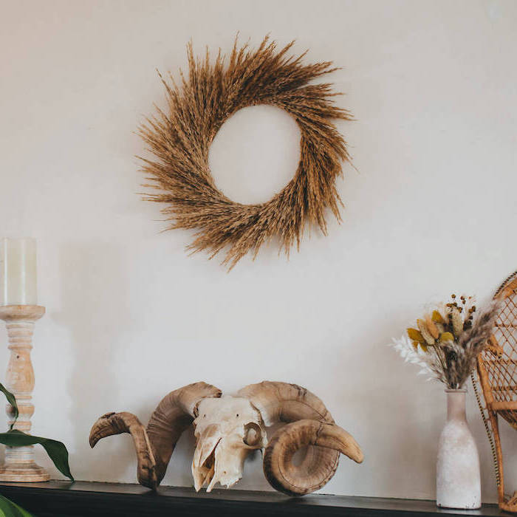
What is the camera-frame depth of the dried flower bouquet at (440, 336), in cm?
167.0
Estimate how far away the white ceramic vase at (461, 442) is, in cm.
163.6
